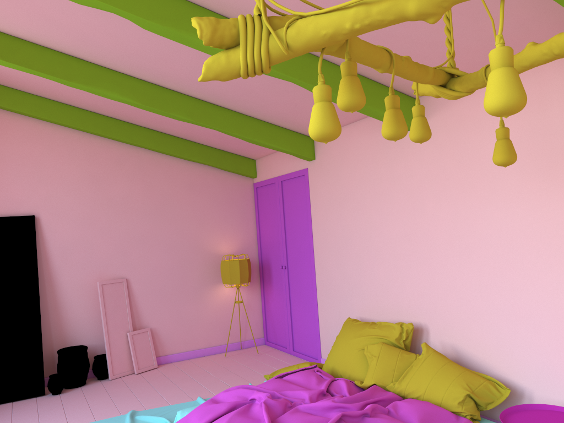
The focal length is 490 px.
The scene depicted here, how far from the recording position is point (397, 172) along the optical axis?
4876 millimetres

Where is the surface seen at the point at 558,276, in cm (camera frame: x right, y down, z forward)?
(197, 42, 347)

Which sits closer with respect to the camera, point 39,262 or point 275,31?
point 275,31

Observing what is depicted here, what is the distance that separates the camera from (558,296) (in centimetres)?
348

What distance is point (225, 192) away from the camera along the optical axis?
299 inches

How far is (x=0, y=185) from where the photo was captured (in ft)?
20.2

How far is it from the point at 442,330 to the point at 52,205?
16.6 feet

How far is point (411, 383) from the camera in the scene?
158 inches

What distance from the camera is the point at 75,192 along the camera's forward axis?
658 cm

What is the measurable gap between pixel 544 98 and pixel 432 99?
1.09m

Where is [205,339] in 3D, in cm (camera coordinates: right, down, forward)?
(-115, 182, 731)

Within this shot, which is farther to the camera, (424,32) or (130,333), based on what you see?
(130,333)

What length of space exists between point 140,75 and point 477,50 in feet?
10.8

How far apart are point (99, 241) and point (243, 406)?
12.3 feet

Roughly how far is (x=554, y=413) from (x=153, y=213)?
5454 mm

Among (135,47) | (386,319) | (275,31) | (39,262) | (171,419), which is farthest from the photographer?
(39,262)

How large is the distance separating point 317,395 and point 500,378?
1.48 meters

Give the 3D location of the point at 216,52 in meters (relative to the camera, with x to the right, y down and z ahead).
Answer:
(-0.50, -1.26, 3.74)

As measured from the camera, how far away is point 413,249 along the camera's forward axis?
4.73 meters

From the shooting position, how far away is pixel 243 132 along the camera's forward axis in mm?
5749

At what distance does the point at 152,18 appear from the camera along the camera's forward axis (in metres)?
3.45

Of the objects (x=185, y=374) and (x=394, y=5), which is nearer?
(x=394, y=5)

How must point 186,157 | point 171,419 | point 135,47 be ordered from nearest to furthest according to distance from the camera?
point 135,47 → point 171,419 → point 186,157
